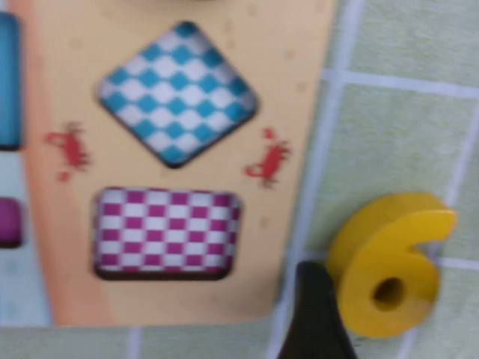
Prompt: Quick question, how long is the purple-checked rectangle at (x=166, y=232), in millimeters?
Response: around 35 millimeters

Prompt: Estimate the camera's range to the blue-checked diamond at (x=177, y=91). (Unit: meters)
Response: around 0.100 meters

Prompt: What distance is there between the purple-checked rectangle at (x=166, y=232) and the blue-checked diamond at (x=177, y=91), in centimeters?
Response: around 3.5 centimeters

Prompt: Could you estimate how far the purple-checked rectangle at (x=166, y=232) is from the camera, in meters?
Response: around 0.113 meters

